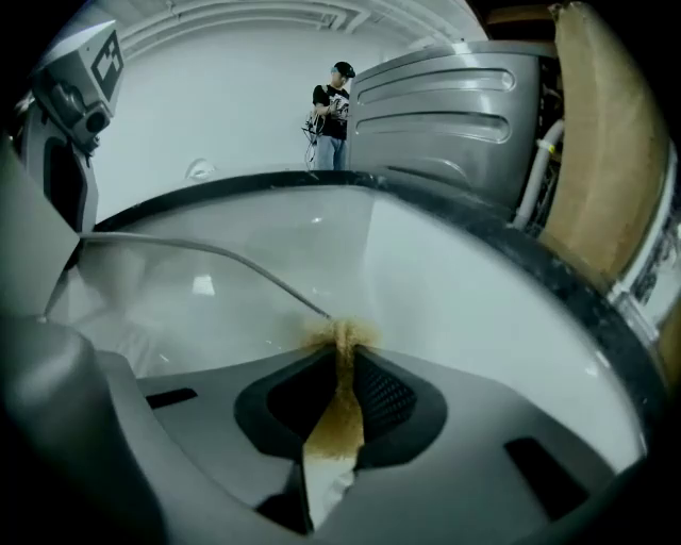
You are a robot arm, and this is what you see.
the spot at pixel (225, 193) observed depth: 10.5 cm
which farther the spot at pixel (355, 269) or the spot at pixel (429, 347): the spot at pixel (355, 269)
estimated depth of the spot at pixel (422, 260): 10.9 cm
